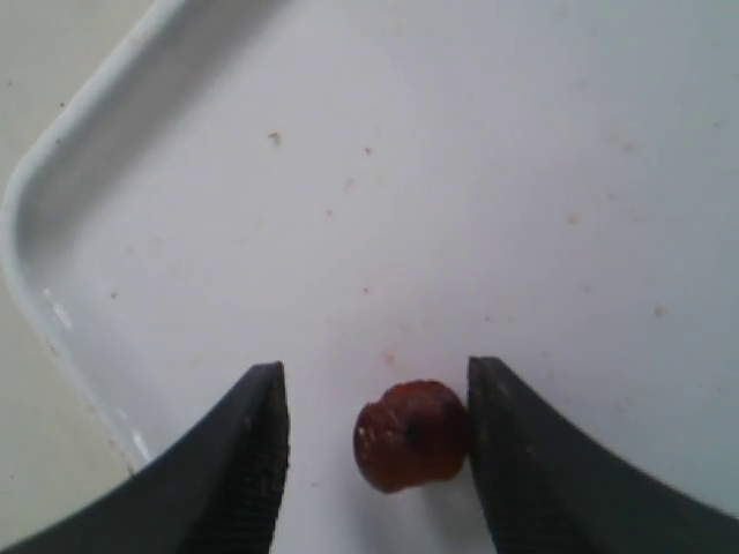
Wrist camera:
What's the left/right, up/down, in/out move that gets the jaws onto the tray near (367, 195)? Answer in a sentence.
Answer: The tray is 2 mm to the left, 38 mm up and 26 mm forward.
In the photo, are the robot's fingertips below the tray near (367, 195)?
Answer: Yes.
